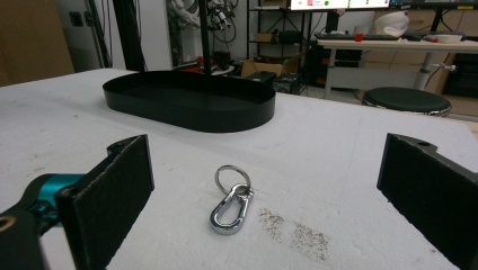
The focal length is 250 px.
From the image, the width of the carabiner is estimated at 2.0 cm.
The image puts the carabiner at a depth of 19.3 cm.
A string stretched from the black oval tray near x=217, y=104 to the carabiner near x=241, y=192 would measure 23.0 cm.
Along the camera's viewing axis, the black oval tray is 39.9 cm out.
